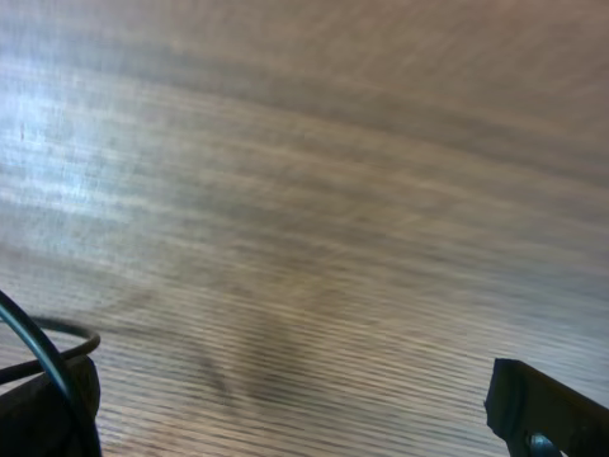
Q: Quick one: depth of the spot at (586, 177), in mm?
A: 147 mm
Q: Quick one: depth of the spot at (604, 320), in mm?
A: 147 mm
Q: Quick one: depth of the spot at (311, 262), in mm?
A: 146 mm
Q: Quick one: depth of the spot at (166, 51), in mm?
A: 146 mm
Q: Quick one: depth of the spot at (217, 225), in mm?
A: 146 mm
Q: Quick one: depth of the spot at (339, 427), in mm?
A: 145 mm
